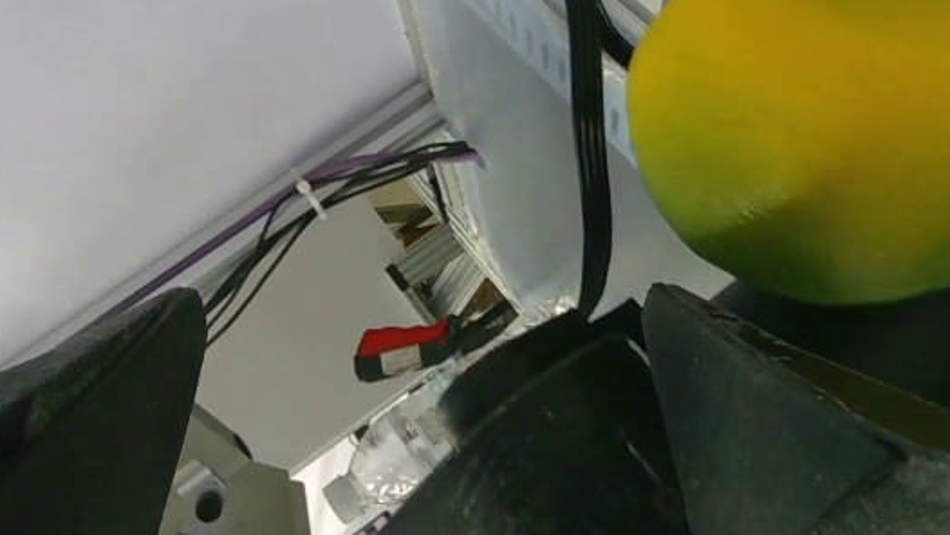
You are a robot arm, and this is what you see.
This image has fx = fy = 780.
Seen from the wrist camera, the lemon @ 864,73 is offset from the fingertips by 7.3cm to the right.
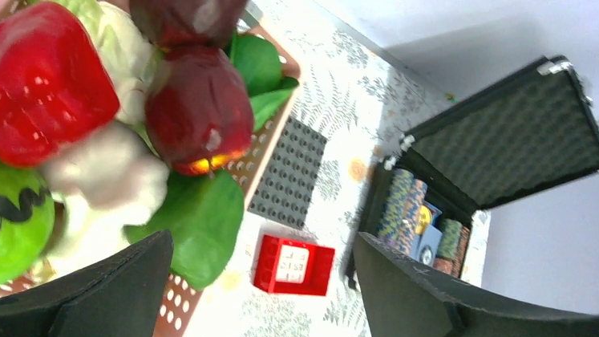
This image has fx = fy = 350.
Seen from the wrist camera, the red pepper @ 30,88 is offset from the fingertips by 9.7cm to the left.
